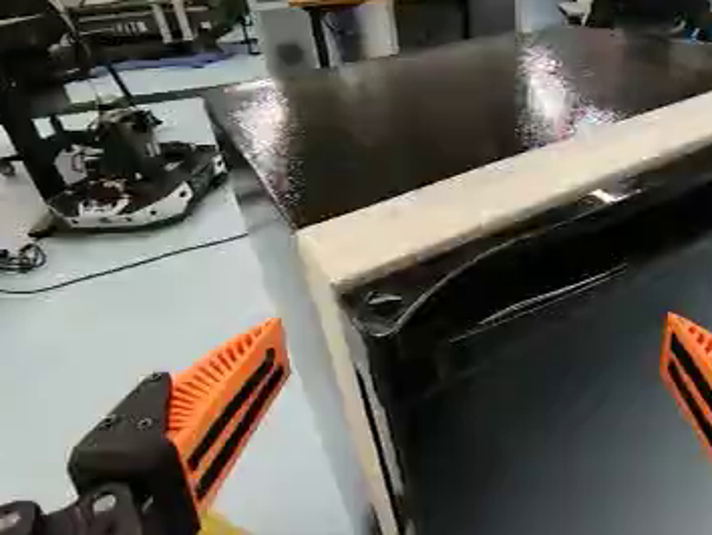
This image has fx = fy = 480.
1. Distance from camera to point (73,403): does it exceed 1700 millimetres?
No
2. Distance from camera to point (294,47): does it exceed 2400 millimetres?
Yes
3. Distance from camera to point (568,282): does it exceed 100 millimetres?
Yes
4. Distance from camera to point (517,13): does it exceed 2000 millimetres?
Yes
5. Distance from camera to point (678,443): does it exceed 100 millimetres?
Yes
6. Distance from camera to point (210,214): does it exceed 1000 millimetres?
Yes
